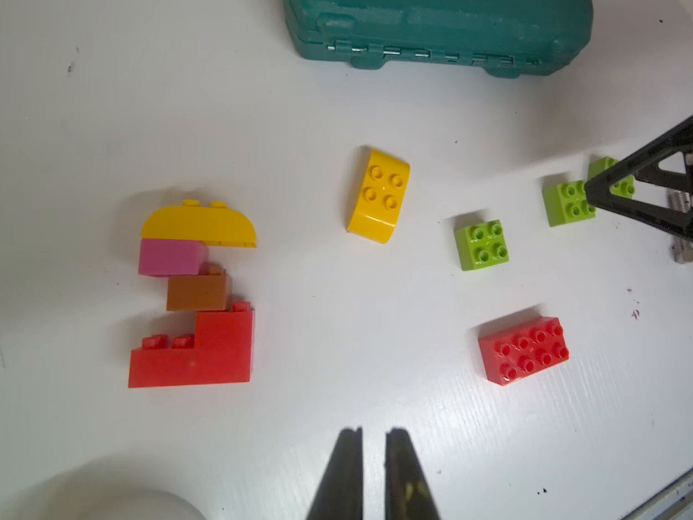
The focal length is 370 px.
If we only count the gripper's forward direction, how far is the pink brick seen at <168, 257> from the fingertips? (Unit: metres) 0.124
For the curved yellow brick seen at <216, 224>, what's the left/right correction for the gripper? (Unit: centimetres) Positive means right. -9.6
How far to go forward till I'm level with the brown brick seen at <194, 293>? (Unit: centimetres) 11.6
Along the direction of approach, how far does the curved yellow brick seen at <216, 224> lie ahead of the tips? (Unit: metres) 0.141
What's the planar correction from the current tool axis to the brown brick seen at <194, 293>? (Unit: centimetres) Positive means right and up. [-10.5, -3.5]
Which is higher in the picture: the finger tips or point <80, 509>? the finger tips
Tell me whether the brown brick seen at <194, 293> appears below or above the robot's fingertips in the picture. above
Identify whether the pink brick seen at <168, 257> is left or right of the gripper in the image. left
